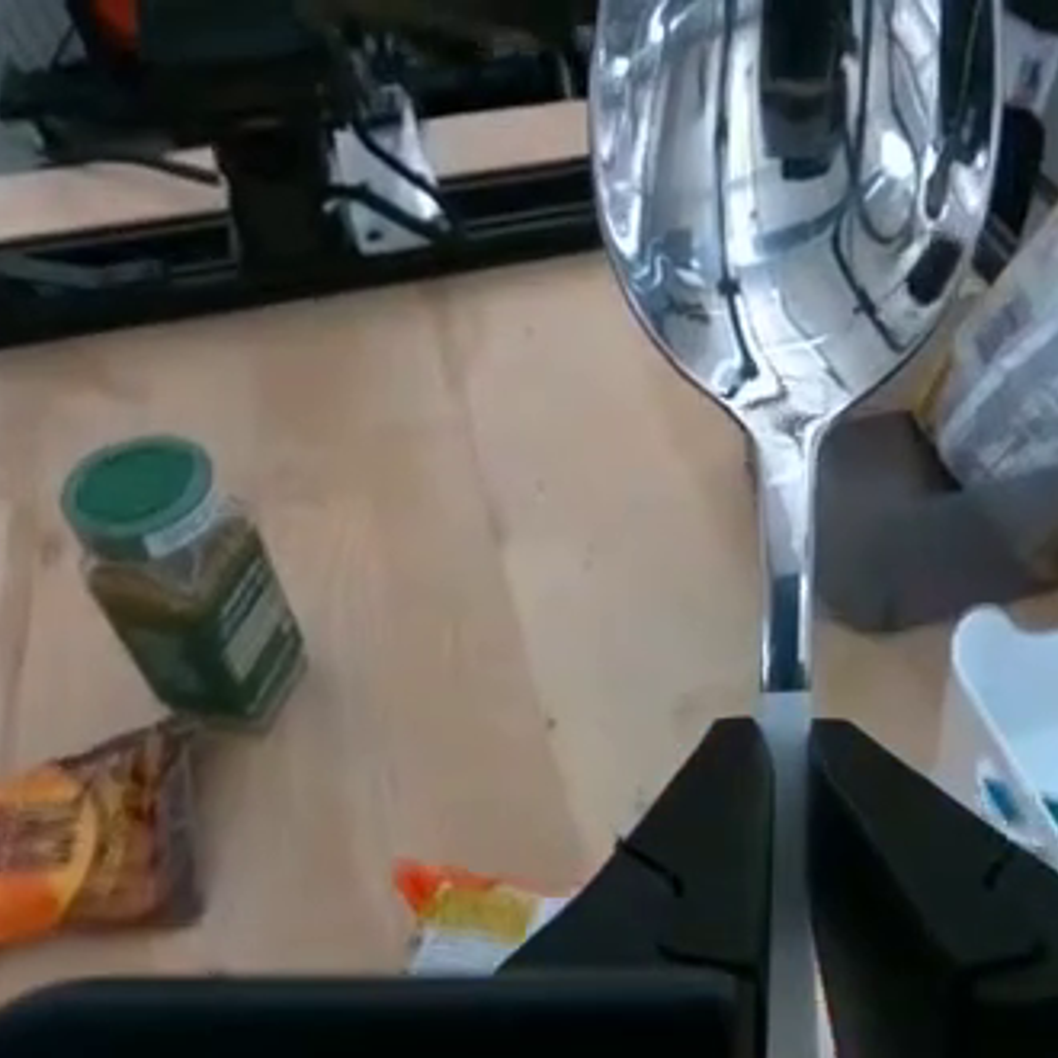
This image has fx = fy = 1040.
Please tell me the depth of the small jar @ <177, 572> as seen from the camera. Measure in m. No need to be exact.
Approx. 0.31 meters
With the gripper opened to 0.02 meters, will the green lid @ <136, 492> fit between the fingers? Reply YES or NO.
NO
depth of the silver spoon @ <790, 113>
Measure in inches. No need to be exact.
Approx. 4 inches
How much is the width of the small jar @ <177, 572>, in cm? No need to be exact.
Approx. 5 centimeters
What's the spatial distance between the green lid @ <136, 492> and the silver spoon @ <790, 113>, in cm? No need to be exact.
Approx. 27 centimeters
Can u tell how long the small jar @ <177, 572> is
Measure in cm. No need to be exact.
Approx. 11 centimeters
